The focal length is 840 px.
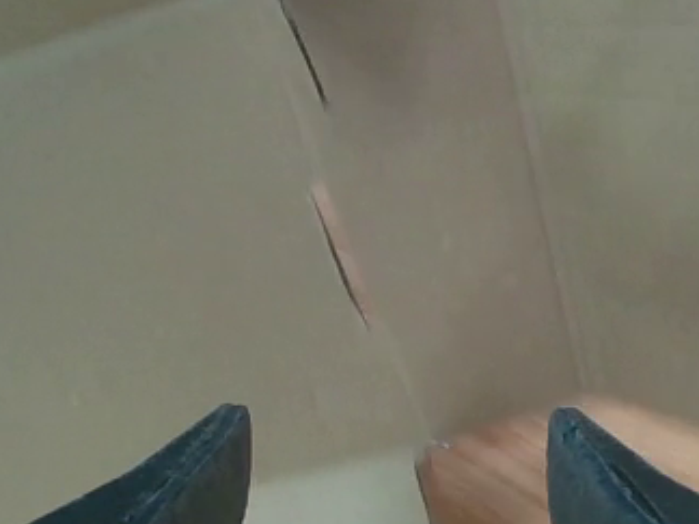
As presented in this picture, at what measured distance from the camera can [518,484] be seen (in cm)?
32.1

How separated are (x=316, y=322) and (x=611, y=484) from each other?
18.6cm

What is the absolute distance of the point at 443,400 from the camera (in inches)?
12.68

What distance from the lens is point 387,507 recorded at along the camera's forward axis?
1.092 feet

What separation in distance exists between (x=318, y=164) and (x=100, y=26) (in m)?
0.07

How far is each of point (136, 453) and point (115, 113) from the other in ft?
0.51

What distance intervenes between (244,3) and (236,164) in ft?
0.16

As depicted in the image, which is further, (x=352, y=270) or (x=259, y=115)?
(x=352, y=270)

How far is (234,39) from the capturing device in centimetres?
21.0

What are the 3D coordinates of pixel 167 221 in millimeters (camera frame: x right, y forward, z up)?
(-52, 248, 12)

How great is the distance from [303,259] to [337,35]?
7.6 cm

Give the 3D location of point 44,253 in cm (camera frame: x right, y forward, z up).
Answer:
(-9.0, 25.4, 0.2)

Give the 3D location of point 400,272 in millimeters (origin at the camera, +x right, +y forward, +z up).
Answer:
(16, 269, -4)

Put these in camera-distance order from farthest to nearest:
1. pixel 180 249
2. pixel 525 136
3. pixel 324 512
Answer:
1. pixel 324 512
2. pixel 180 249
3. pixel 525 136

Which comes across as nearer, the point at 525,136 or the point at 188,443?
the point at 188,443

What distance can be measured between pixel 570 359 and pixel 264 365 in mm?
114

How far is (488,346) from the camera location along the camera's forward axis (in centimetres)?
29.9

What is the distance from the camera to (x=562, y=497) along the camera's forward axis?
13.1cm

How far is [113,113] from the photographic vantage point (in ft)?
0.73

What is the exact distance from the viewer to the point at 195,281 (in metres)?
0.27

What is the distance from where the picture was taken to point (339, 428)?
32.9 centimetres

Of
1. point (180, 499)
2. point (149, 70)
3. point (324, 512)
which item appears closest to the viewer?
point (180, 499)

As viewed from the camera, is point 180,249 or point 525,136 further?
point 180,249
